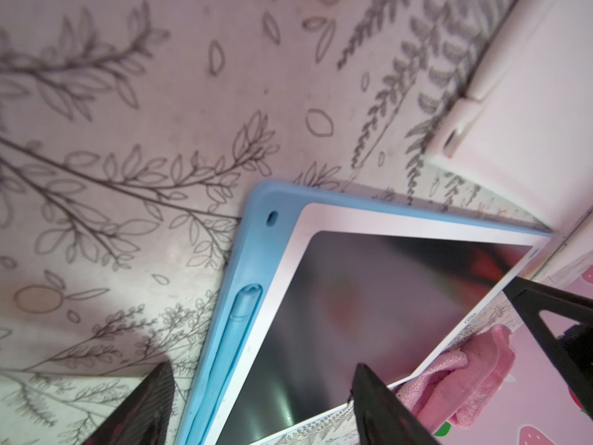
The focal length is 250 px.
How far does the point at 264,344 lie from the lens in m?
0.104

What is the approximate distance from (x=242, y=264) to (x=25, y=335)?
0.194 ft

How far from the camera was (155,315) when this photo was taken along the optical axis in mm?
74

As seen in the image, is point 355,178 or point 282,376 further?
point 282,376

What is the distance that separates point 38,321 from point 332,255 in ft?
0.289

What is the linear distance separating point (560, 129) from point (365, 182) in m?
0.110

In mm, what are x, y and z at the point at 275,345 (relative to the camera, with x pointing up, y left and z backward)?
(-51, 10, -108)

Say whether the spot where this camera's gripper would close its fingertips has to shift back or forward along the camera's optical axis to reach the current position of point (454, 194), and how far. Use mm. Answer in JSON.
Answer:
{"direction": "forward", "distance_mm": 26}

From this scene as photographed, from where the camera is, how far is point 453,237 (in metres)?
0.134

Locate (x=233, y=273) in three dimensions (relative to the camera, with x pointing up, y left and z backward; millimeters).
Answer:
(-15, 20, -76)

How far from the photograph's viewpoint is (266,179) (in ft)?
0.225

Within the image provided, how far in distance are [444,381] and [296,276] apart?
14.07 inches

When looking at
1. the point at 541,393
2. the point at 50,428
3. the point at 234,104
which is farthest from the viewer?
the point at 541,393

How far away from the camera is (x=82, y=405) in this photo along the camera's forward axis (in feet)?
0.256

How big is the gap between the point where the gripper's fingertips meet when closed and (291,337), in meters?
0.021

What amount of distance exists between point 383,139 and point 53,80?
0.265 feet

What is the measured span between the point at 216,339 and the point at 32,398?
2.26 inches

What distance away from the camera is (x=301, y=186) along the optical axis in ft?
0.244

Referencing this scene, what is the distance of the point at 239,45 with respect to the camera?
49mm

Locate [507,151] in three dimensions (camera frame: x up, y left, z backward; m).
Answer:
(0.028, -0.088, -0.118)

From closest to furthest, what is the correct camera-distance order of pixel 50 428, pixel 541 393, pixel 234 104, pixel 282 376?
pixel 234 104, pixel 50 428, pixel 282 376, pixel 541 393

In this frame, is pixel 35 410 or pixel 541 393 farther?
pixel 541 393

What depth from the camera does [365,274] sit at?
0.366 feet

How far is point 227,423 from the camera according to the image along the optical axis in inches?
5.18

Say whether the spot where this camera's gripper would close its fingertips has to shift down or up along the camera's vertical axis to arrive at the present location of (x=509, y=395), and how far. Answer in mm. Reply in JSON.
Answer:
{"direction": "down", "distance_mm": 286}

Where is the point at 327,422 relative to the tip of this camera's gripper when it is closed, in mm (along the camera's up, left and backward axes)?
(-133, -40, -154)

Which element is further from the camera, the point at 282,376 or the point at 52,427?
the point at 282,376
